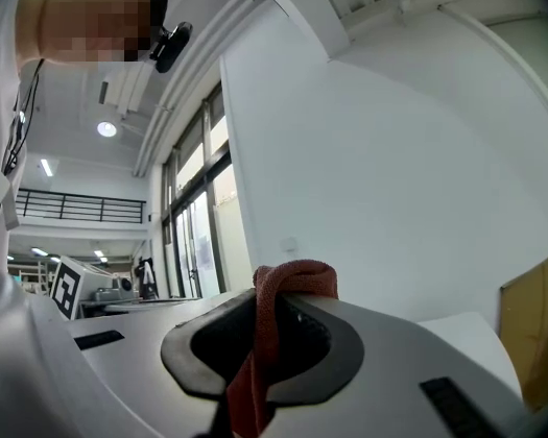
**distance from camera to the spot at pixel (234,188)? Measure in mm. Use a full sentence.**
The range from the camera to the spot at pixel (234,188) is 1921 millimetres.

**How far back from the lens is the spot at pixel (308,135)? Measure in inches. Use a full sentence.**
The camera is separated from the spot at pixel (308,135) by 36.6 inches.

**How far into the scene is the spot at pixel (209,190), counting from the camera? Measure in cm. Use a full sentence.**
The camera is separated from the spot at pixel (209,190) by 218.0 centimetres.

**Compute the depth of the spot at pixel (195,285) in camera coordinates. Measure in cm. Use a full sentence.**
Looking through the camera, the spot at pixel (195,285) is about 230.2 centimetres away.

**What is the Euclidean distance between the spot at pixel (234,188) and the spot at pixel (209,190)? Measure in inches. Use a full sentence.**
From the spot at pixel (234,188) to the spot at pixel (209,190) it is 20.5 inches.

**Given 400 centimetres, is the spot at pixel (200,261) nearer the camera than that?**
yes

